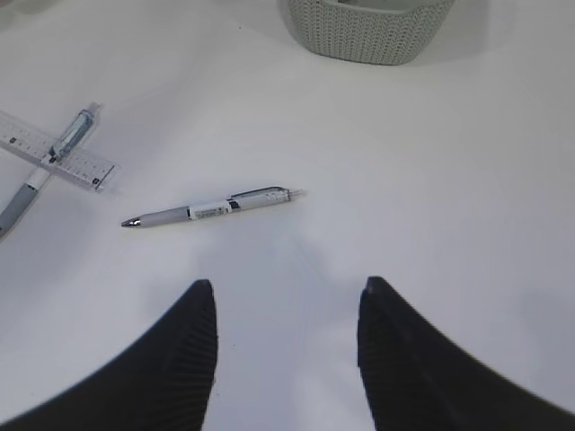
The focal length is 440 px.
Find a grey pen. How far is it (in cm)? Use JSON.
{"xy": [266, 197], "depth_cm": 36.4}
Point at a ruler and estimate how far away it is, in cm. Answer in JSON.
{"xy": [83, 168], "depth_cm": 38.6}
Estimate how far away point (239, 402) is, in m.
0.310
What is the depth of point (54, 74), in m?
0.433
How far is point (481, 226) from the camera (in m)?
0.360
